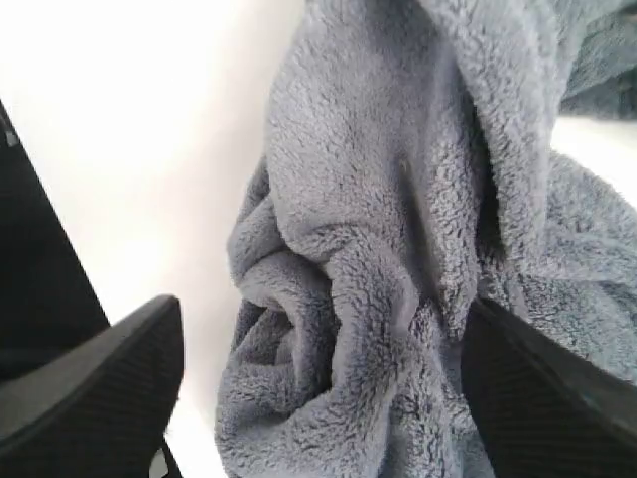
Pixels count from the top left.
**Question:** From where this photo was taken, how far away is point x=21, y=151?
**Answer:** Depth: 28.5 centimeters.

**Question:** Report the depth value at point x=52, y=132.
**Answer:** Looks like 27.9 centimeters.

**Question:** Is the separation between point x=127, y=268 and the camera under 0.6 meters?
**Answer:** yes

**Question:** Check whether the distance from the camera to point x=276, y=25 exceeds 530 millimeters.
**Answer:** no

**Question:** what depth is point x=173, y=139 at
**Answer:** Close to 26.2 centimeters.

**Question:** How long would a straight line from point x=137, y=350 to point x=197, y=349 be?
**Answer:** approx 18.1 centimeters

